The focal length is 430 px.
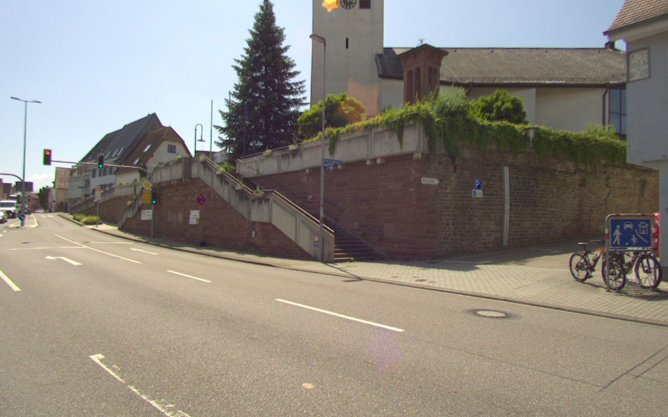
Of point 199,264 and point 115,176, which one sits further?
point 115,176

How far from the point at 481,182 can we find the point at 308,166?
8.03 m

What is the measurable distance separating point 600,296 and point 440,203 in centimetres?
809

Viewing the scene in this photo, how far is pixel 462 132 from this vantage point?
17.6 m

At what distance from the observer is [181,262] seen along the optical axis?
659 inches

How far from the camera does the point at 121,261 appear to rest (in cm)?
1610

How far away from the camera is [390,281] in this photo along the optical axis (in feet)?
37.3

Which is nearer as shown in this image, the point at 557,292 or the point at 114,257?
the point at 557,292

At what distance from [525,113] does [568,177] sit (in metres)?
6.39

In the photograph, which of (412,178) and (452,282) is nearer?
(452,282)

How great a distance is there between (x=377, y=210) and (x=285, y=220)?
391 cm

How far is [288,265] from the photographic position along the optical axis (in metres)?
15.4

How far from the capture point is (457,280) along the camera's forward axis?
11.2 metres

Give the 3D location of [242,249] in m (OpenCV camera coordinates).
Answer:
(-4.61, 2.02, 21.59)

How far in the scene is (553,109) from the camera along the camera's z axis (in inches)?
1292

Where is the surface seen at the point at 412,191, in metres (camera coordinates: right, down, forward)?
(2.99, -0.61, 16.56)

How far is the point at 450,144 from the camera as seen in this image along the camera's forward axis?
17.3 m

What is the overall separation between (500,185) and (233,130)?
22.8m

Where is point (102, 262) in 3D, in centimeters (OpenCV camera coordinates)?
(-840, 192, 1539)

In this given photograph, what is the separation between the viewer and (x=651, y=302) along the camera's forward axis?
8.24 meters

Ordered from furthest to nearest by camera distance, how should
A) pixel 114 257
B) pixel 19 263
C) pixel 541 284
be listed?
1. pixel 114 257
2. pixel 19 263
3. pixel 541 284

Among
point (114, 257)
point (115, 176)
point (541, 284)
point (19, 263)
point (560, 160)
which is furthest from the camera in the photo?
point (115, 176)

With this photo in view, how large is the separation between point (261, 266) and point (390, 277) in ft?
18.8
